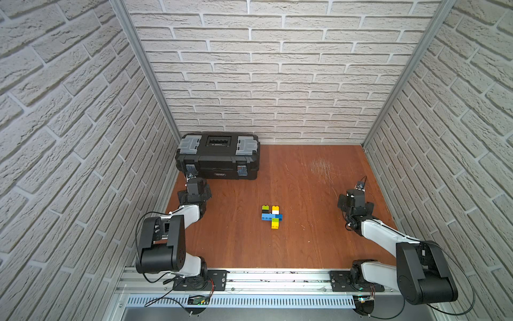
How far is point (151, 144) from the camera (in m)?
0.947
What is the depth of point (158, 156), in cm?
101.9
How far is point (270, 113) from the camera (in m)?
1.110
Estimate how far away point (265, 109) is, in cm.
108.4
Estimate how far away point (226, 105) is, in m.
1.066
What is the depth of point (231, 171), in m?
0.954
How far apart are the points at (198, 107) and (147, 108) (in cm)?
25.5
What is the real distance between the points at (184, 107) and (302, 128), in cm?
69.0
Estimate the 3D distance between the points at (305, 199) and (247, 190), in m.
0.304
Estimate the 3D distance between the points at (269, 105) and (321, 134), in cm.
39.0
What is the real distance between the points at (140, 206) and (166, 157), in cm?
33.0
